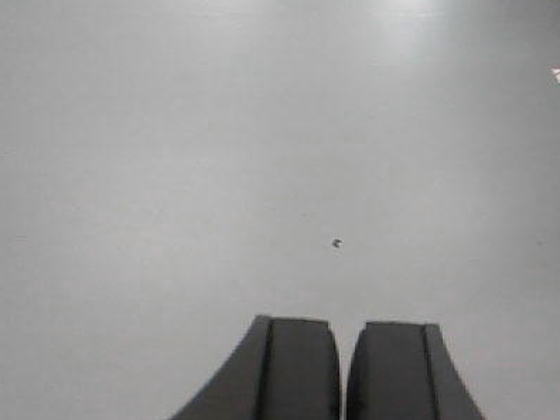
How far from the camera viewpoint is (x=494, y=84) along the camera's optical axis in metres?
1.83

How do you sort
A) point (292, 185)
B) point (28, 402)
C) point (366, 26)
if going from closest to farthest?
point (28, 402) < point (292, 185) < point (366, 26)

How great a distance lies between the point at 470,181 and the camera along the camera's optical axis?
1.56 metres

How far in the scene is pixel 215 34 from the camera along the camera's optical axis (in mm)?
1983

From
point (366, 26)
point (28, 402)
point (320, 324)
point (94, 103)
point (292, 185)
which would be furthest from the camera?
point (366, 26)

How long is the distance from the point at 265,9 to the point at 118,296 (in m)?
1.10

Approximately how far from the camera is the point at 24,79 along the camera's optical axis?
1.82 metres

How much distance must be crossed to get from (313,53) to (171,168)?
23.06 inches

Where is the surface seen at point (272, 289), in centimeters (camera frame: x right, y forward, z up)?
(-1.5, 134.3, -15.3)

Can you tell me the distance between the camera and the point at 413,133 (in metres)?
1.68

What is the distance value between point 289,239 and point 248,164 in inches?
9.87

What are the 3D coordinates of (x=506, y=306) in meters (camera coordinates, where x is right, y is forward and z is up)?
(0.435, 1.312, -0.185)

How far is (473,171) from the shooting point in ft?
5.20

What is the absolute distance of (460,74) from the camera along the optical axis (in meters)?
1.86

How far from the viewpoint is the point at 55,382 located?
1206 millimetres

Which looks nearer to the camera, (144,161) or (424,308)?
(424,308)

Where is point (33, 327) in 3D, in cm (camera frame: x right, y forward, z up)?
(-43.9, 128.5, -21.0)

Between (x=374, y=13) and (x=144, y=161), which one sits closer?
(x=144, y=161)

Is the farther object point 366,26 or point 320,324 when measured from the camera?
point 366,26

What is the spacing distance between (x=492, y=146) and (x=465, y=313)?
51.9 centimetres

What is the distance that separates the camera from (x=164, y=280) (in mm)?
1360

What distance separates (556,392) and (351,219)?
1.734ft

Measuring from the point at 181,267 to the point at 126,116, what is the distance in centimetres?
50.7
